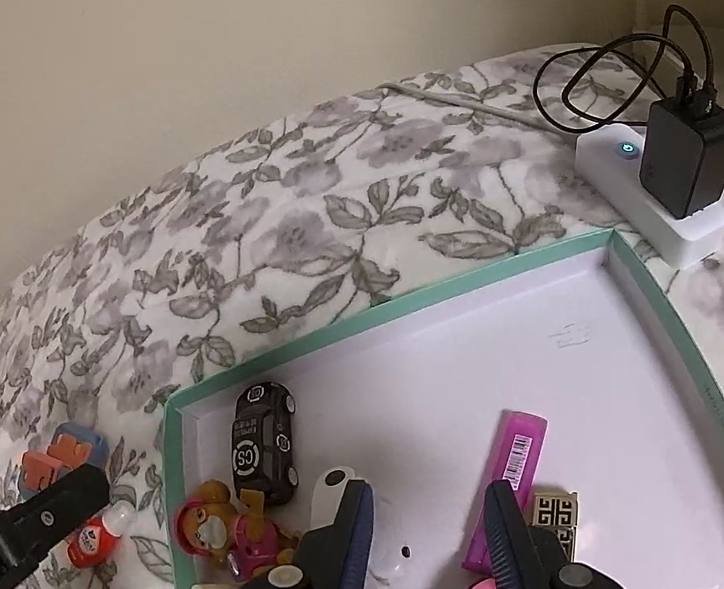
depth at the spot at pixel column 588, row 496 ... 17 cm
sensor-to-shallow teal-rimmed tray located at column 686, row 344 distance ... 17 cm
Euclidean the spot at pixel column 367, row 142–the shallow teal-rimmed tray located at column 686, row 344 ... 31 cm
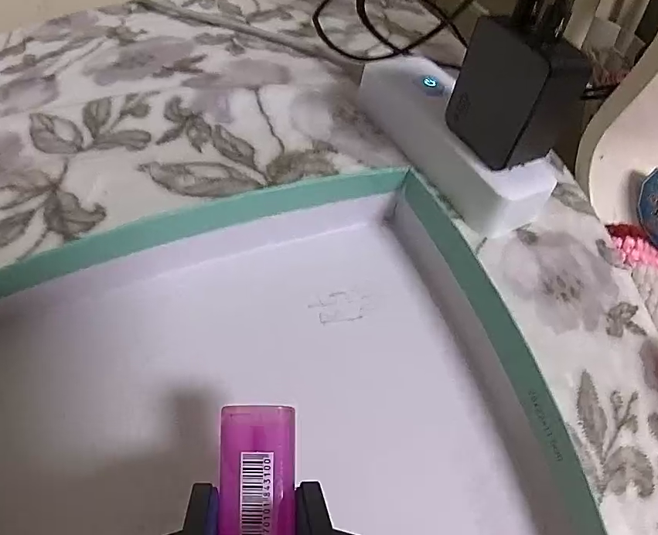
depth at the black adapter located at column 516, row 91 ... 18 cm
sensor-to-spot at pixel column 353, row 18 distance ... 35 cm
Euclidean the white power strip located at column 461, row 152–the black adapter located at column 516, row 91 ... 5 cm
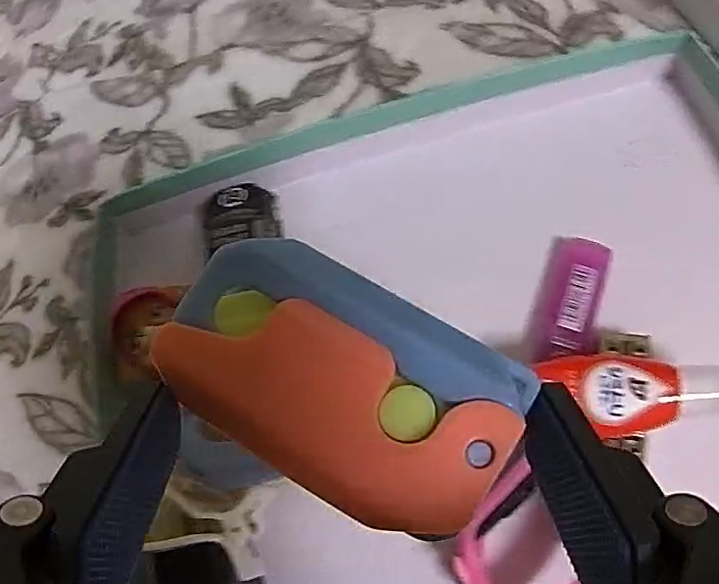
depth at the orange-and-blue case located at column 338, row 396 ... 11 cm
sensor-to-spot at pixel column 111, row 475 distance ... 9 cm
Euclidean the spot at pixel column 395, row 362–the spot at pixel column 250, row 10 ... 29 cm
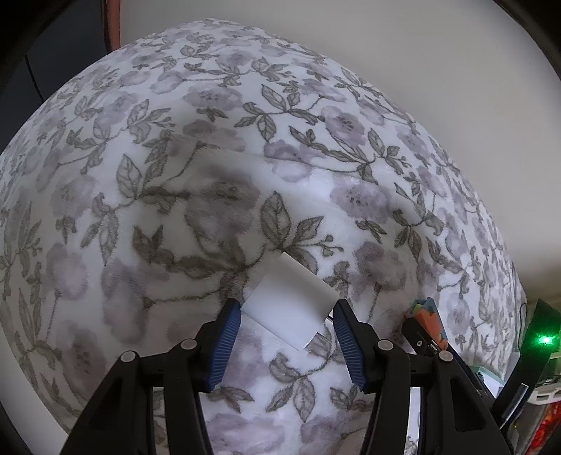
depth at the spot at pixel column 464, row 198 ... 28 cm
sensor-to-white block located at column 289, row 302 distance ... 11 cm
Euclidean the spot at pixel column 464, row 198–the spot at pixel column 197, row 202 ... 42 cm
